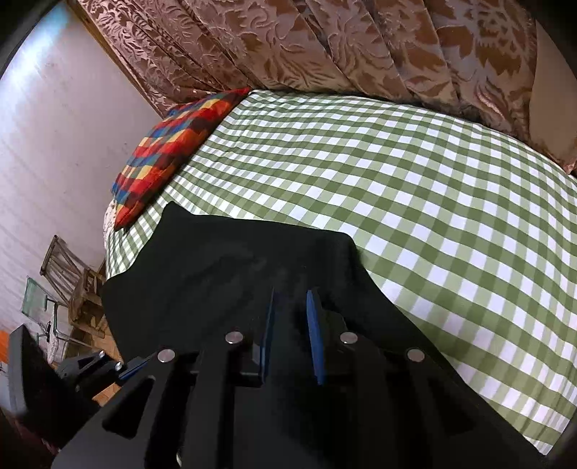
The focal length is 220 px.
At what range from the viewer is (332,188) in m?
0.223

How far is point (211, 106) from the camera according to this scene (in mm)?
416

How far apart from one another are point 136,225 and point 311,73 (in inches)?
17.69

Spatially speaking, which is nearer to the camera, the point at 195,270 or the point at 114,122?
the point at 195,270

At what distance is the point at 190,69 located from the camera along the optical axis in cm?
45.6

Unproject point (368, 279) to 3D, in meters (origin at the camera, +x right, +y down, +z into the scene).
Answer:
(0.061, 0.028, 0.159)

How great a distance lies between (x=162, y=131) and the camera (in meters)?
0.501

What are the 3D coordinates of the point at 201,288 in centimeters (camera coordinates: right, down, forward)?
(-8.6, 4.6, 20.6)

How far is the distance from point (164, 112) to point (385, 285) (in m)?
0.894

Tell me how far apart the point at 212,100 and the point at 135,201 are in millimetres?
289

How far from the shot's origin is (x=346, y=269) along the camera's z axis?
0.158 metres

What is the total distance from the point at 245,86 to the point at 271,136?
0.966 ft

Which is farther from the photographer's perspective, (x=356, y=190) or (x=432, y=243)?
(x=356, y=190)

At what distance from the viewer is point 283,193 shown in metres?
0.249

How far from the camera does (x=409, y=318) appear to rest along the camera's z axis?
0.137 meters

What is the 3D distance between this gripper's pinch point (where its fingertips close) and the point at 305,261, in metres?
0.045

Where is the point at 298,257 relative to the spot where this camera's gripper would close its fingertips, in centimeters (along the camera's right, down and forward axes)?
(0.7, -2.4, 4.1)

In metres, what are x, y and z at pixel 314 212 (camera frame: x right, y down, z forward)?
(0.026, -0.029, 0.216)

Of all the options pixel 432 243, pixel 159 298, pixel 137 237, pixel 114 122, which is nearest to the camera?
pixel 432 243

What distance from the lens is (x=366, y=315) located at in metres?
0.137

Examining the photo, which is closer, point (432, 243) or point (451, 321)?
point (451, 321)

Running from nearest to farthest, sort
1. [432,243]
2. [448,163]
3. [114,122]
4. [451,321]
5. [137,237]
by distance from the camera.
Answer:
[451,321] → [432,243] → [448,163] → [137,237] → [114,122]

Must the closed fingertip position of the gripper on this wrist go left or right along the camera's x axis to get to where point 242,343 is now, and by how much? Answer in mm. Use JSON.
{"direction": "left", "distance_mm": 18}

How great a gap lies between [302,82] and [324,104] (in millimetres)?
81

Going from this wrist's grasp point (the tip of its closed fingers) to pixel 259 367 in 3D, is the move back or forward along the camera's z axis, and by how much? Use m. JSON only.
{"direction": "back", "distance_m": 0.061}

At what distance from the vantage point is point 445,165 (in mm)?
180

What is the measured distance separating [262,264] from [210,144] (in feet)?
1.182
